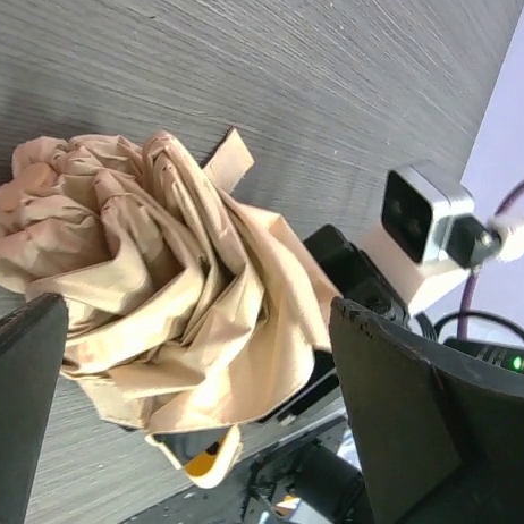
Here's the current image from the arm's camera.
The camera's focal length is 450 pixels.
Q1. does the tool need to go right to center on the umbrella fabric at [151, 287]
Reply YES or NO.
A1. NO.

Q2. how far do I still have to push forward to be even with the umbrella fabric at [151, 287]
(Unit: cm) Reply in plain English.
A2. 0.9 cm along the approach axis.

